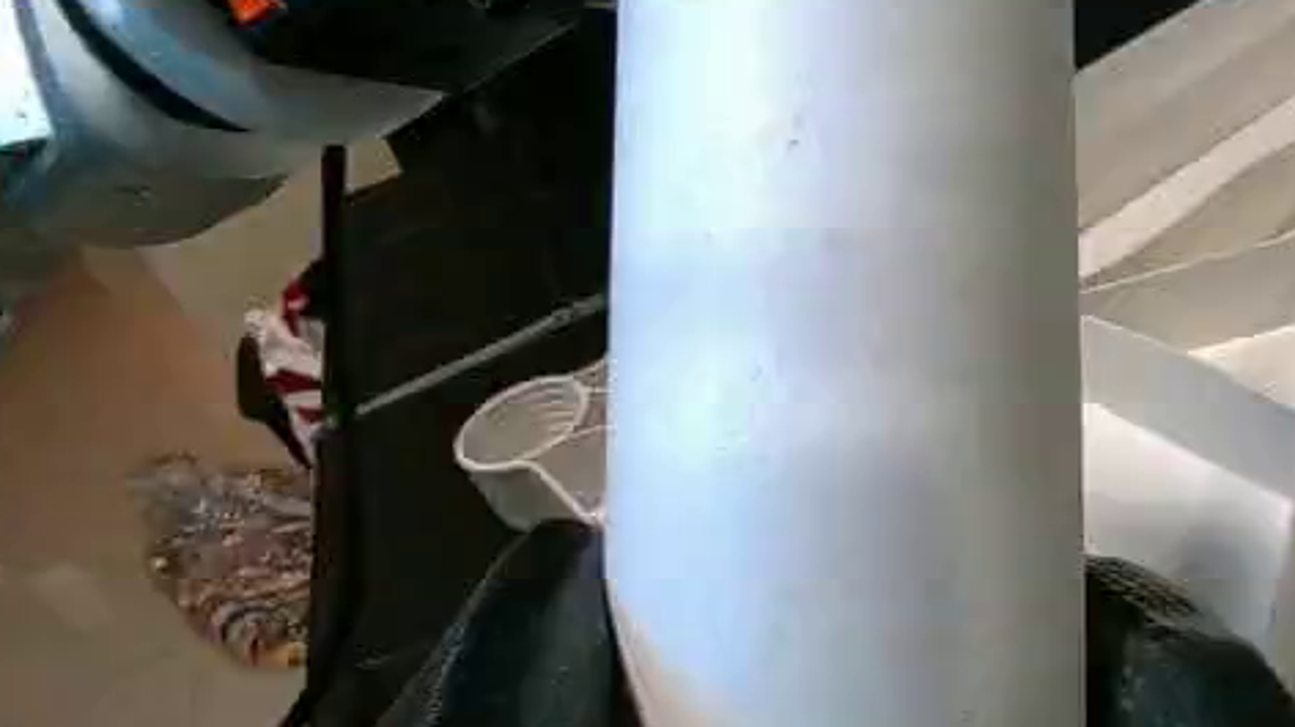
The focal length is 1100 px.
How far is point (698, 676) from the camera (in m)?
0.083
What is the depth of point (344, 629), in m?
0.388
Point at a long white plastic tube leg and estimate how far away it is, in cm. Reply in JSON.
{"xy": [849, 539], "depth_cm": 8.0}
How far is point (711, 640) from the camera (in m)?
0.083
